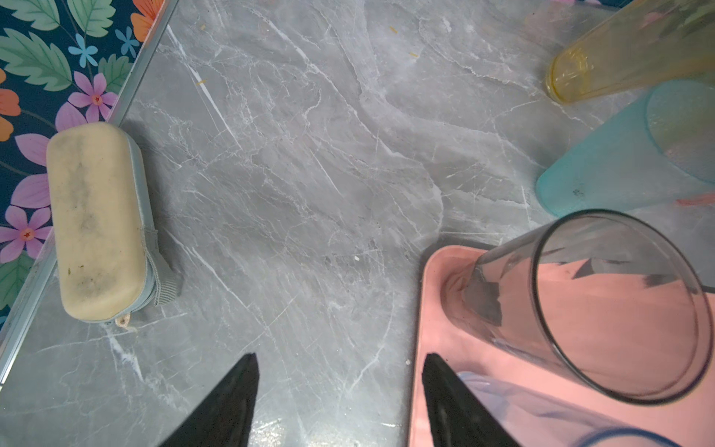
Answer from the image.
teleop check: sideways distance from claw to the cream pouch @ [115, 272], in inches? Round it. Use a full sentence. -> The left/right displacement of the cream pouch @ [115, 272] relative to the tool tip is 7 in left.
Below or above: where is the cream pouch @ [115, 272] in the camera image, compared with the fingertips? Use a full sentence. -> In the camera image, the cream pouch @ [115, 272] is above the fingertips.
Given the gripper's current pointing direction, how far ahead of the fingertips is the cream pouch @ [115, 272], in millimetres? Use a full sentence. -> Ignoring sideways offset, the cream pouch @ [115, 272] is ahead of the fingertips along the gripper's axis by 113 mm.
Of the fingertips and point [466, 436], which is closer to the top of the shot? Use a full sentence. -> The fingertips are nearer the top of the shot than point [466, 436].
